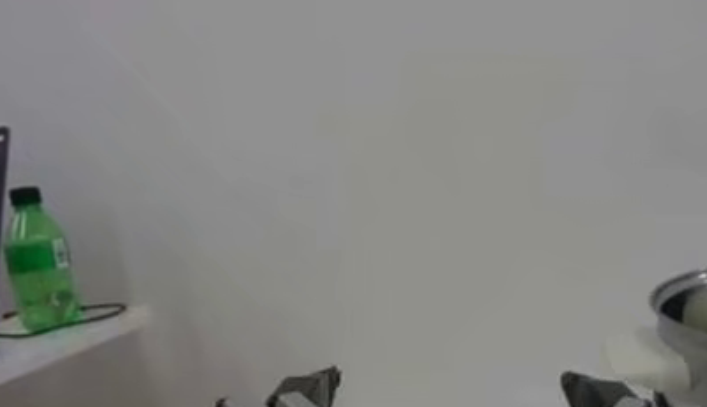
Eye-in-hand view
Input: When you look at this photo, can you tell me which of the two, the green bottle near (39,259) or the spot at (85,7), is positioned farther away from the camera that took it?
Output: The spot at (85,7)
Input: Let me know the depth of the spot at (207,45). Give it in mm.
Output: 840mm
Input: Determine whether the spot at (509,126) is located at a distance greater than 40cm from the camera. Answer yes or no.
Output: Yes
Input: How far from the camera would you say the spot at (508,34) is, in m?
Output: 0.693m
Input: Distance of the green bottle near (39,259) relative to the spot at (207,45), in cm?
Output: 34.6cm
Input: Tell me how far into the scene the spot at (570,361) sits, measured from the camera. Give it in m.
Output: 0.705m
